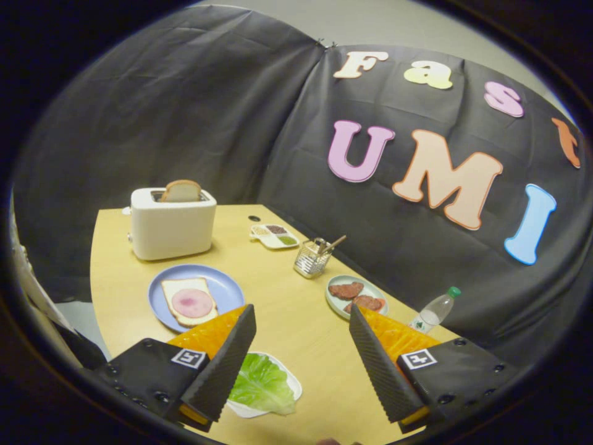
**From the viewpoint of this shot, is the spot at pixel (175,344) under 31 mm away? Answer yes or no.**
no

**Does the spot at pixel (319,333) lie beyond 800 mm of the camera? Answer yes or no.**
no

**Does the camera see the spot at pixel (401,148) at a greater distance than the spot at pixel (304,105)? Answer yes or no.**
no

**What's the z-distance of the spot at pixel (370,157) from the camera, in millimetres? Reply in plain English.**
It's about 698 mm away.

**The spot at pixel (414,258) closer than the spot at pixel (269,159)? Answer yes or no.**
yes

